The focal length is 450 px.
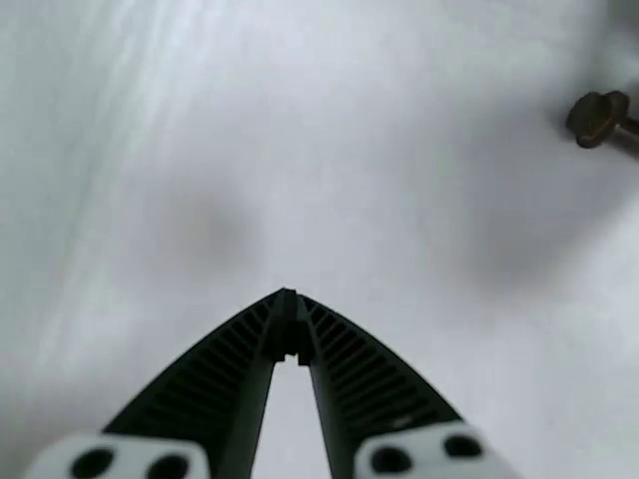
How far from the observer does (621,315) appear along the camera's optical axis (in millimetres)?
166

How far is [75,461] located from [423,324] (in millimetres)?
118

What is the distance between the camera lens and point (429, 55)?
0.161 m

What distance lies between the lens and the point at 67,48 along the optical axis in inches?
5.97

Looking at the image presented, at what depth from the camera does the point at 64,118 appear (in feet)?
0.497

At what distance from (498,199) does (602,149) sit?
4.3cm

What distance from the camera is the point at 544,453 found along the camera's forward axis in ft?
0.538

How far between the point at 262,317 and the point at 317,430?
60 millimetres

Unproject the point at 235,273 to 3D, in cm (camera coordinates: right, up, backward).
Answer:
(-2.9, -1.2, -15.6)

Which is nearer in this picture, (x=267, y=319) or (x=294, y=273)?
(x=267, y=319)

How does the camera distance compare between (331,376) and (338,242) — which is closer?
(331,376)

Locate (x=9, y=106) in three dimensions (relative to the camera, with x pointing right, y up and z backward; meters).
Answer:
(-0.103, 0.044, -0.150)

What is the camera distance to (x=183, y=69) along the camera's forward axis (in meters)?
0.155

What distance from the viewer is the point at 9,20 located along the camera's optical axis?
0.493 feet

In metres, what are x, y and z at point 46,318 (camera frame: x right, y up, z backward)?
(-0.091, -0.027, -0.151)

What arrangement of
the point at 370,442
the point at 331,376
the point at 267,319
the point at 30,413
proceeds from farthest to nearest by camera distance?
the point at 30,413
the point at 267,319
the point at 331,376
the point at 370,442

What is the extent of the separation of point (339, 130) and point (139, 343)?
101 millimetres

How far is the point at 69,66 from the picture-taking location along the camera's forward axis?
0.497 ft

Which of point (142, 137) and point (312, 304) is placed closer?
point (312, 304)

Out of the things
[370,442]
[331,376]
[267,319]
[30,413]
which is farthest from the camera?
[30,413]

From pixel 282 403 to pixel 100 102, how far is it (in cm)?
12.0

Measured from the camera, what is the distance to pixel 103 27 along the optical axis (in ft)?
0.500

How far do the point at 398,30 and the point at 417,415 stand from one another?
13.1cm
